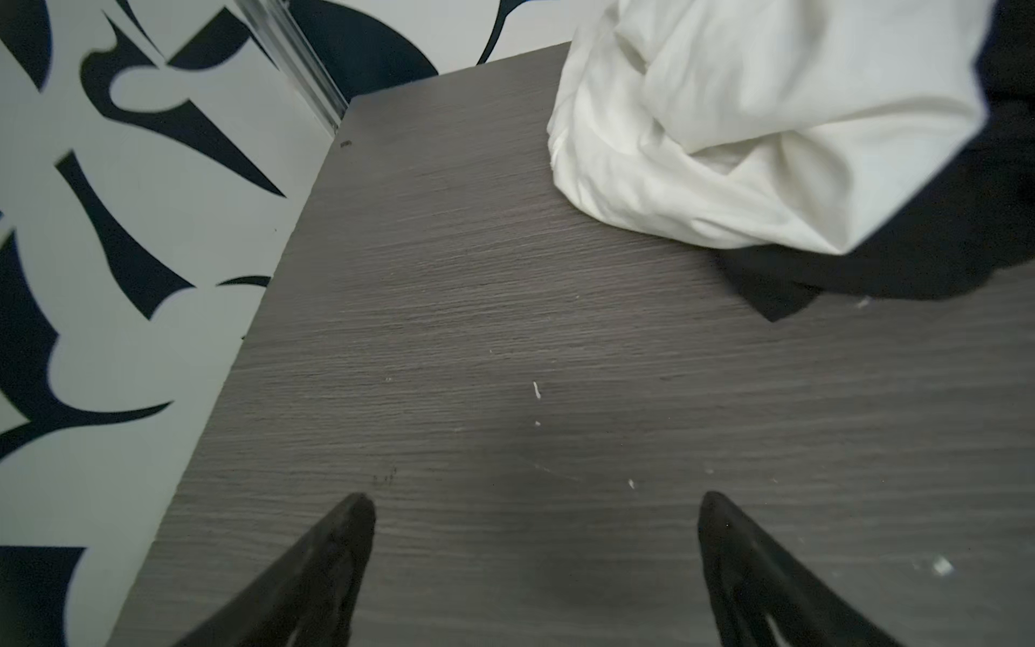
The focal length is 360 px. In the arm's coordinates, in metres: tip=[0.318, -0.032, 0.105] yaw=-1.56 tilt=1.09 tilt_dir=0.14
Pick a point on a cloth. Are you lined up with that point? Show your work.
Cloth: pixel (749, 122)
Going straight down, the gripper lands at: (572, 545)
Offset right in the picture ≈ 0.109 m
Offset up in the picture ≈ 0.160 m
Picture right, in the arm's axes = (cos(yaw), sin(yaw)) = (cos(-1.56), sin(-1.56)) = (0.011, -1.000)
Picture up, in the arm's axes = (-sin(yaw), cos(yaw)) = (1.000, 0.011)
Move = offset right × picture right + offset up × picture up = 0.109 × (0.011, -1.000) + 0.160 × (1.000, 0.011) = (0.161, -0.107) m
Target = tip + move = (0.318, -0.032) + (0.161, -0.107) = (0.479, -0.139) m
Distance to move = √(0.161² + (-0.107)²) = 0.193 m
Lined up (within 0.02 m)? 0.193 ≥ 0.02, so no
